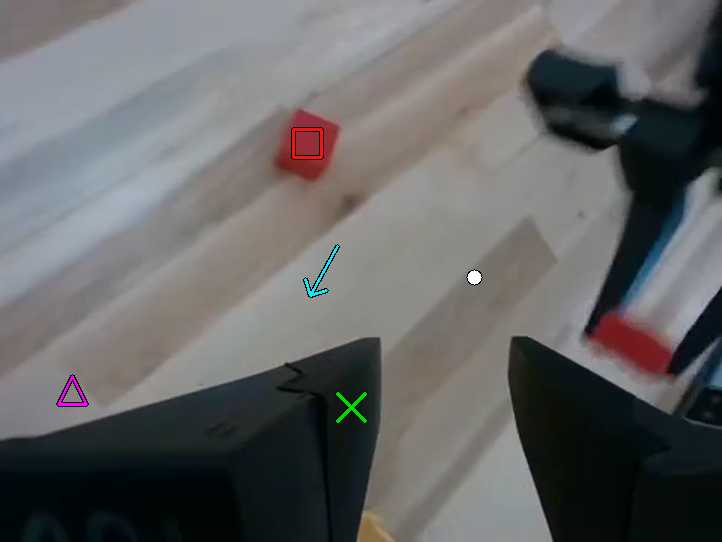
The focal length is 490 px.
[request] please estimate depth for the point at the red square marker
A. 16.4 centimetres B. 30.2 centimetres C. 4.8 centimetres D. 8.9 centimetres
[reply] B.
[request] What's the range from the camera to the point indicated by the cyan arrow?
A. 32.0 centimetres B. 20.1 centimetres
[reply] A.
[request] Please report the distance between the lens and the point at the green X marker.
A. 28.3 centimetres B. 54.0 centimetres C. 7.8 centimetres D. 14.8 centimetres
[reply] C.
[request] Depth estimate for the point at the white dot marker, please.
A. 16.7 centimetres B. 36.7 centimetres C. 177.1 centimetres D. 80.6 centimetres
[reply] B.
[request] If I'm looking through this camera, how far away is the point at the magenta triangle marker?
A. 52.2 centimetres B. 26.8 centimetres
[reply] B.
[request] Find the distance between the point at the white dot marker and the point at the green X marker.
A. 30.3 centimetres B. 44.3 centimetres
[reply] A.
